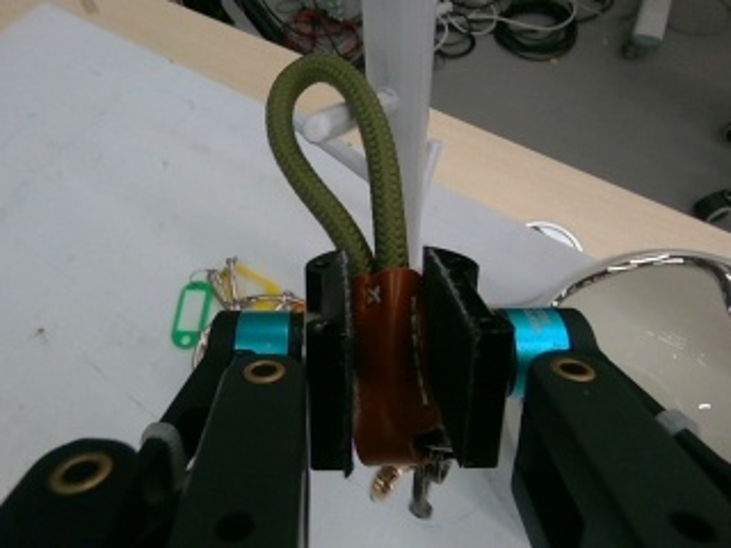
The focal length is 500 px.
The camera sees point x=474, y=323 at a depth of 8 cm.
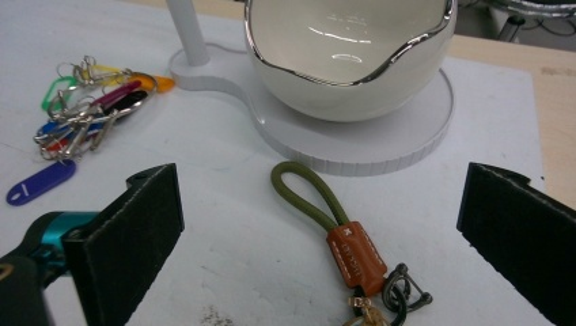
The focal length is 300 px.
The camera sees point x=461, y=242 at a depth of 18 cm.
